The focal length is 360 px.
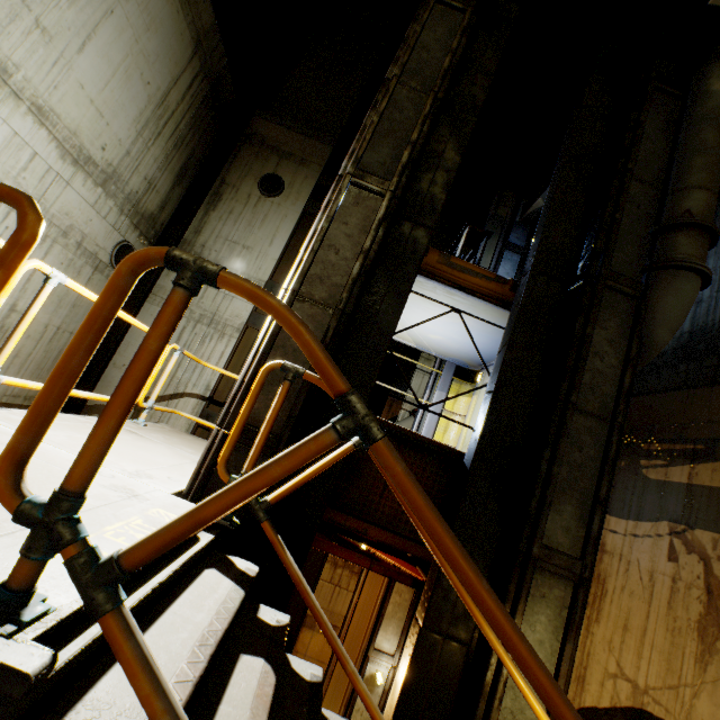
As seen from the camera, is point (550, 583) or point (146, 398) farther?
point (146, 398)

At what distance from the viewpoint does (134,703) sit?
51.3 inches

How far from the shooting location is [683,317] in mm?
3822

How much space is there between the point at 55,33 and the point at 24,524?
28.6ft

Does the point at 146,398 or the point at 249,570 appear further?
the point at 146,398

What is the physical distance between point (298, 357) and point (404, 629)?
6073 millimetres

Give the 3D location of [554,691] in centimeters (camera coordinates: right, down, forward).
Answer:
(65, 111, 120)

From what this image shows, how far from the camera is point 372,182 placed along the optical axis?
13.1ft

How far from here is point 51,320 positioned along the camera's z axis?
8117 mm

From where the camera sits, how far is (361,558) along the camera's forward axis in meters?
4.07

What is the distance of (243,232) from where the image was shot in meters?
11.0

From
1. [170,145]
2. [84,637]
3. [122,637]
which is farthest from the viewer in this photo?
[170,145]

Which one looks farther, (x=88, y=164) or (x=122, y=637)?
(x=88, y=164)

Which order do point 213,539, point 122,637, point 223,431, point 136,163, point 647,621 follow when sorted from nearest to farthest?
point 122,637, point 213,539, point 223,431, point 647,621, point 136,163

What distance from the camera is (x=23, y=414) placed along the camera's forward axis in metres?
3.51

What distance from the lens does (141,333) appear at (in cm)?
1007

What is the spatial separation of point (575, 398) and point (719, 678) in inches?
134

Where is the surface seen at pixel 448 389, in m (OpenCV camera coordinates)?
(1.81, 0.61, 7.38)

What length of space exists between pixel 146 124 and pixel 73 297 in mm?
4450

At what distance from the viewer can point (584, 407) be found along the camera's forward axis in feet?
12.1

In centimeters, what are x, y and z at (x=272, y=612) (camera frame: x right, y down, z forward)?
(-67, 194, 277)

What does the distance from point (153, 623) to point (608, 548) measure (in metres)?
6.62

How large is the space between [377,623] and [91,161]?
10.9m
